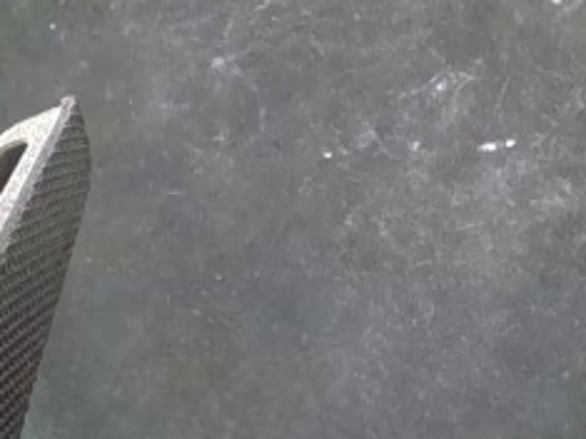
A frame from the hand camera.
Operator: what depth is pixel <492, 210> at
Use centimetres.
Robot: 24.1 centimetres
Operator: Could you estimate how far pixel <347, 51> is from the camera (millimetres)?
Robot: 280 millimetres
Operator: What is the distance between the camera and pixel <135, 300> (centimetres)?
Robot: 27.0 centimetres
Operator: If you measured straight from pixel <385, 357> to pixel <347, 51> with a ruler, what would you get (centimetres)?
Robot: 10.8 centimetres
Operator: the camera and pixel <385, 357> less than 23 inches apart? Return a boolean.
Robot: True
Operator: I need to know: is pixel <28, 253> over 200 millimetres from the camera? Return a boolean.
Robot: False
